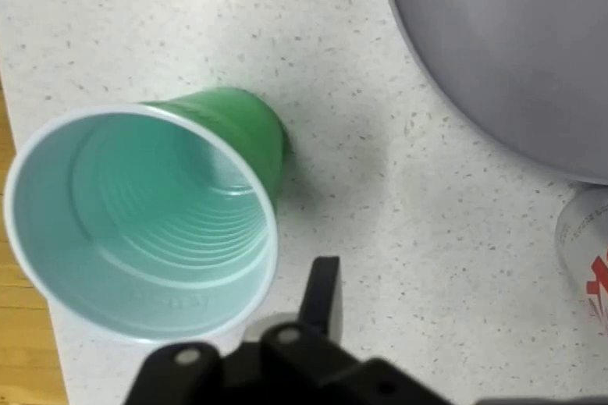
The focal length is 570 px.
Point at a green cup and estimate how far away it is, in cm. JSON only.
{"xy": [144, 180], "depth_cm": 25.1}
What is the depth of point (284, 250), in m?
0.323
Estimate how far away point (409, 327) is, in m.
0.341
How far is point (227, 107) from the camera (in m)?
0.237
